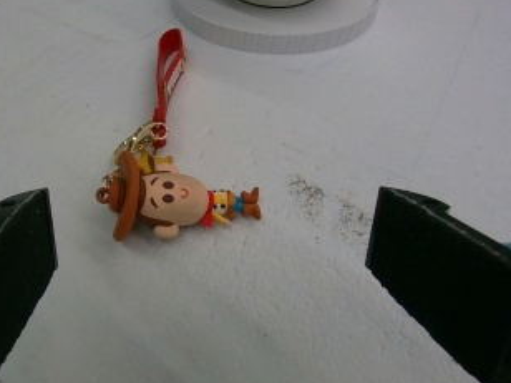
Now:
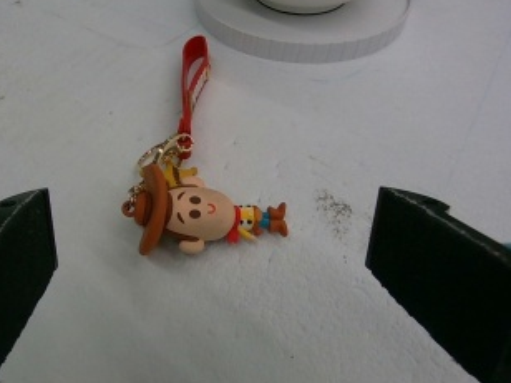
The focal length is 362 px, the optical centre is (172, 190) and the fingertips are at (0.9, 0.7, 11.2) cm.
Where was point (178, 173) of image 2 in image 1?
[153, 161]
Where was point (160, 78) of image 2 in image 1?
[136, 71]
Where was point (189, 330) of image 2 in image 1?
[165, 313]
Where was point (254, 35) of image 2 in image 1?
[229, 28]
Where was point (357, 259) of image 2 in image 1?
[329, 240]
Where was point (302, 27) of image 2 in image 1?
[276, 19]
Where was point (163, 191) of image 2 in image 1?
[136, 177]
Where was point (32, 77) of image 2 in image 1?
[8, 72]
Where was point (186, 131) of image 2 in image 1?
[160, 120]
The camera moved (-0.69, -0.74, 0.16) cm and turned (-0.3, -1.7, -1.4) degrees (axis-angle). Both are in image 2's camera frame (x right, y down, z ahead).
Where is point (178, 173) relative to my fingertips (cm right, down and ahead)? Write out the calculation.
In image 1: (153, 161)
Lens distortion: small
Corrected for the turn = (153, 161) rotated by (0.3, 1.7, 1.4) degrees = (164, 159)
Parallax in x = 164 - 178 = -14 px
Pixels from centre = 164 - 172 = -8 px
Depth = (focal length * move right - pixels from centre * move ahead) / parallax = (362 * (-0.69) - (-8) * 0.16) / (-14) = (-249.78 - (-1.28)) / (-14) = -248.5 / (-14) = 17.8 cm
Right of the camera = (x - centre x) * depth / focal length = (178 - 172) * 17.8 / 362 = 0.3 cm
Down from the camera = (y - centre y) * depth / focal length = (173 - 190) * 17.8 / 362 = -0.8 cm
From the fingertips = (right, down, depth) - fingertips = (0.3, -0.8, 17.8) - (0.9, 0.7, 11.2) = (-0.6, -1.5, 6.6) cm
Between the fingers? no
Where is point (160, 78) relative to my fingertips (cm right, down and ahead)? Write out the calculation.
In image 1: (136, 71)
Lens distortion: small
Corrected for the turn = (136, 71) rotated by (0.3, 1.7, 1.4) degrees = (150, 68)
Parallax in x = 150 - 160 = -10 px
Pixels from centre = 150 - 172 = -22 px
Depth = (focal length * move right - pixels from centre * move ahead) / parallax = (362 * (-0.69) - (-22) * 0.16) / (-10) = (-249.78 - (-3.52)) / (-10) = -246.26 / (-10) = 24.6 cm
Right of the camera = (x - centre x) * depth / focal length = (160 - 172) * 24.6 / 362 = -0.8 cm
Down from the camera = (y - centre y) * depth / focal length = (78 - 190) * 24.6 / 362 = -7.6 cm
From the fingertips = (right, down, depth) - fingertips = (-0.8, -7.6, 24.6) - (0.9, 0.7, 11.2) = (-1.7, -8.3, 13.4) cm
Between the fingers? no
